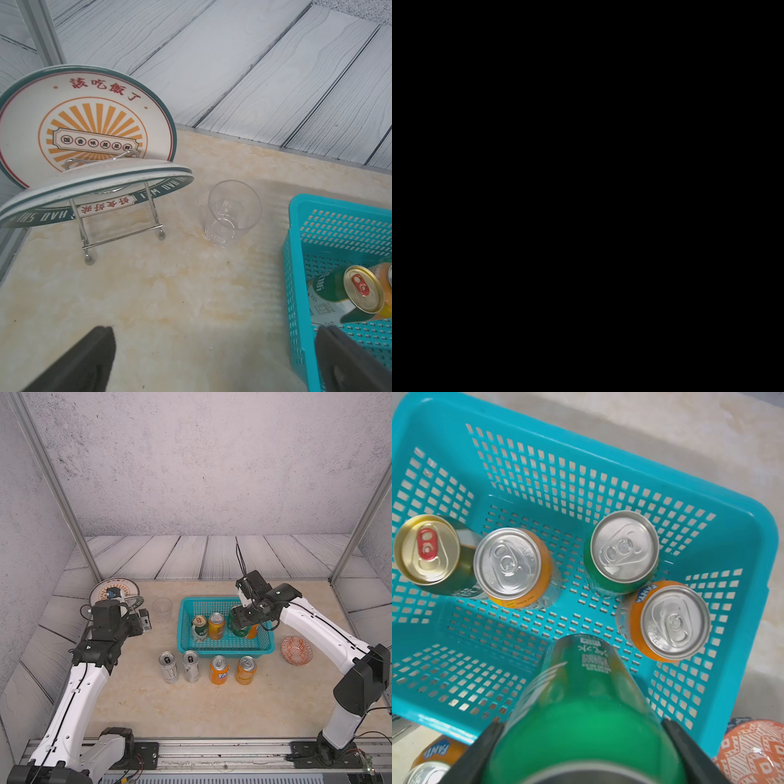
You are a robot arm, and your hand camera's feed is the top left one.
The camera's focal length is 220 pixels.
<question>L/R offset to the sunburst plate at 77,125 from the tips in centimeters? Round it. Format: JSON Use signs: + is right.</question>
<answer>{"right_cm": -15}</answer>
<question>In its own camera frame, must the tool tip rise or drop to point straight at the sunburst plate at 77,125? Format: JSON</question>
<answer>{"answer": "up"}</answer>
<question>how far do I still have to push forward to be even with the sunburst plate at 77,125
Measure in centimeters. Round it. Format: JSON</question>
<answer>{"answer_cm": 20}</answer>
